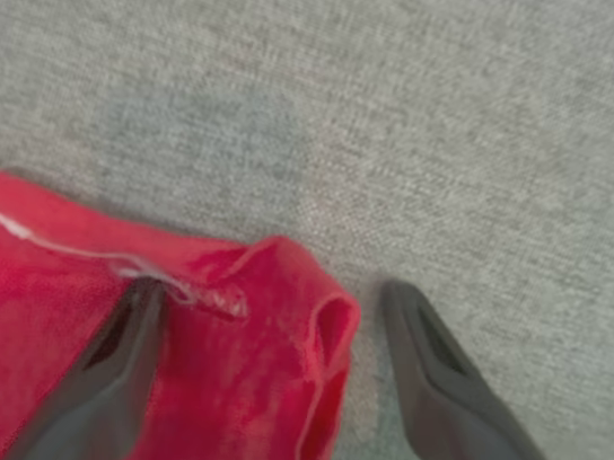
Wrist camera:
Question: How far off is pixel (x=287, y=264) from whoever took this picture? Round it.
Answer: roughly 4 in

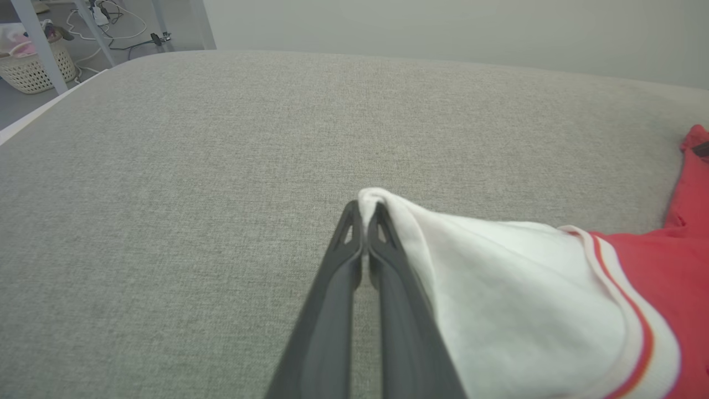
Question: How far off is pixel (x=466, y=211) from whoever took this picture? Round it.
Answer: roughly 7 in

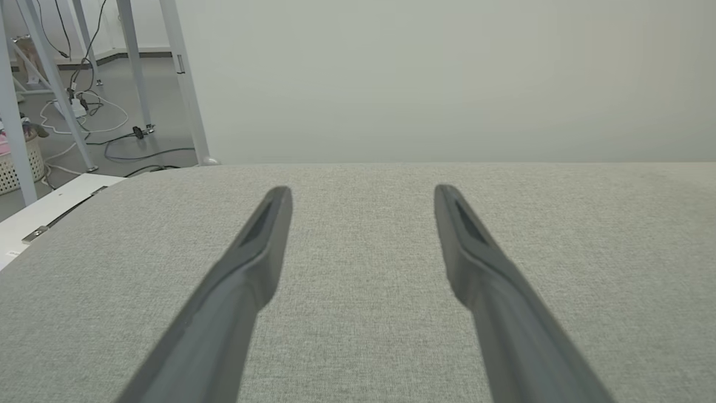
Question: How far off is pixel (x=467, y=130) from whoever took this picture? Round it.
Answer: roughly 27 in

